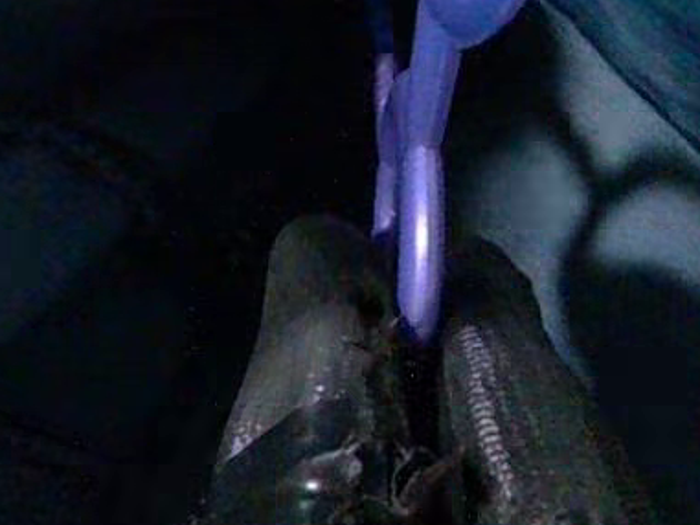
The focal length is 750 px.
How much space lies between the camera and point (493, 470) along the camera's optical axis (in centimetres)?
6.2

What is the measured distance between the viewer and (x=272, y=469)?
59 mm

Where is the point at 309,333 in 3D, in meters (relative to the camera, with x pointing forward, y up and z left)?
(0.068, -0.006, 0.004)

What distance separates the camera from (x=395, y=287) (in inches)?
3.00

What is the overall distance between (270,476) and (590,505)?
25mm

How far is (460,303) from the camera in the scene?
0.248 ft

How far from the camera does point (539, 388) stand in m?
0.066

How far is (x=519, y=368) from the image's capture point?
0.068 metres

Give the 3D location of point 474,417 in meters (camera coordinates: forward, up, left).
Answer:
(0.066, -0.013, -0.011)

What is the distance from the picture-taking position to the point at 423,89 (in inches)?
3.00

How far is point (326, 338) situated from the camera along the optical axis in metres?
0.067

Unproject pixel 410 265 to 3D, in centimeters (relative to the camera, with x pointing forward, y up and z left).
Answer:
(7.5, 0.0, -0.6)

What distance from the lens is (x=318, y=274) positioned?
0.240 ft
